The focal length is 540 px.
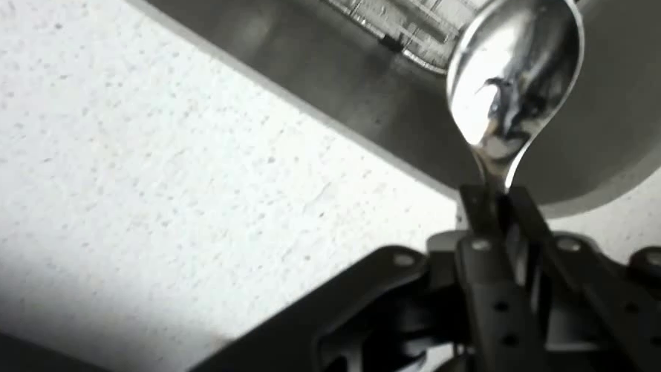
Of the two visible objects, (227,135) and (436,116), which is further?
(436,116)

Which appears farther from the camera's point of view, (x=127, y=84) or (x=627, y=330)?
(x=127, y=84)

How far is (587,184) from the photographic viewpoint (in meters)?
0.364

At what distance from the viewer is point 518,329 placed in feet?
0.296

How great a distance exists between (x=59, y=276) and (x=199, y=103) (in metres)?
0.156

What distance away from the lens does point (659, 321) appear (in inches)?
3.52

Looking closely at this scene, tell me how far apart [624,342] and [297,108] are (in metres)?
0.245

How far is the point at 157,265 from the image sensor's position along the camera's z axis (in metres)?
0.366

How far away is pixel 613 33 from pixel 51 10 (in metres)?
0.410

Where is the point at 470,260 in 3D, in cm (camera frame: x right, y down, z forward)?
(3.2, 1.7, 12.1)

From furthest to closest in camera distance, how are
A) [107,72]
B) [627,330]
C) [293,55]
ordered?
[293,55] → [107,72] → [627,330]

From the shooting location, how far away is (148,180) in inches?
13.13

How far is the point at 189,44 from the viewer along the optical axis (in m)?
0.292

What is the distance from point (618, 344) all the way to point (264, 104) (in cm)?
24.8

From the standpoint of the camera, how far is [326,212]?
345 mm

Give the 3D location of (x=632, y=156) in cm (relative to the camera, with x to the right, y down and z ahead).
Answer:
(20.6, -2.0, 35.2)

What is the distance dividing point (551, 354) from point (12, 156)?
32.0 centimetres

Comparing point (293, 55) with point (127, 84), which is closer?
point (127, 84)

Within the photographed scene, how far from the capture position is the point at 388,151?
13.61 inches

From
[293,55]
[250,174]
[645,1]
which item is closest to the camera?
[250,174]

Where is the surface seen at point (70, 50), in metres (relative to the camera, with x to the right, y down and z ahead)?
(-0.132, -0.070, 0.294)

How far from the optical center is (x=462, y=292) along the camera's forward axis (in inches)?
4.16

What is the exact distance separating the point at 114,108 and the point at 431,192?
18.7 cm
